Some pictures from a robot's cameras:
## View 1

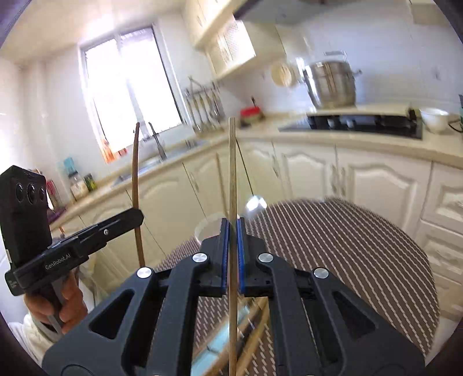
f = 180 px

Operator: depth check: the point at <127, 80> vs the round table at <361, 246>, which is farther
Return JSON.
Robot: {"result": "point at <127, 80>"}
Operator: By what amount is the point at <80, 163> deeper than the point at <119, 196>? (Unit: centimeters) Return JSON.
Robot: {"result_cm": 22.2}
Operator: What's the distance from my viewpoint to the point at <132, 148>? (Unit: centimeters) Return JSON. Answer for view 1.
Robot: {"result_cm": 146.2}
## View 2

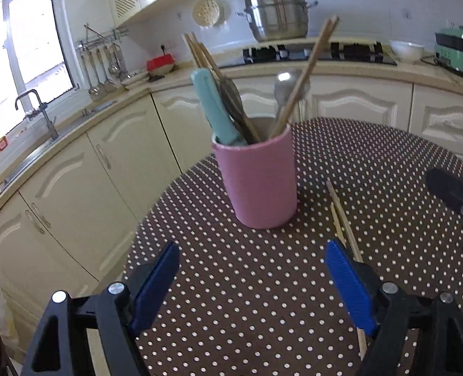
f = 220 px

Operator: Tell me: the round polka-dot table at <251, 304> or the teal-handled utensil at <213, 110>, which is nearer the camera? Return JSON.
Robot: {"result": "round polka-dot table"}
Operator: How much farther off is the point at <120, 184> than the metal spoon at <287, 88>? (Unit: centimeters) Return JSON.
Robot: {"result_cm": 83.7}
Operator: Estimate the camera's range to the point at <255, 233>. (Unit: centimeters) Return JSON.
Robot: {"result_cm": 26.2}
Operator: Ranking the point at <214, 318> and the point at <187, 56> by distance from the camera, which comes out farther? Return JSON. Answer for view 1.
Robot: {"result": "point at <187, 56>"}
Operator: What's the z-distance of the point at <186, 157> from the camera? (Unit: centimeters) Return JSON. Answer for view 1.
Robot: {"result_cm": 115.0}
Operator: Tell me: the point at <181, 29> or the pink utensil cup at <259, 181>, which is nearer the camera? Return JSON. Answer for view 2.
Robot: {"result": "pink utensil cup at <259, 181>"}
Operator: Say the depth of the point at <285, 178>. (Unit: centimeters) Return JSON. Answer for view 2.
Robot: {"result_cm": 23.7}
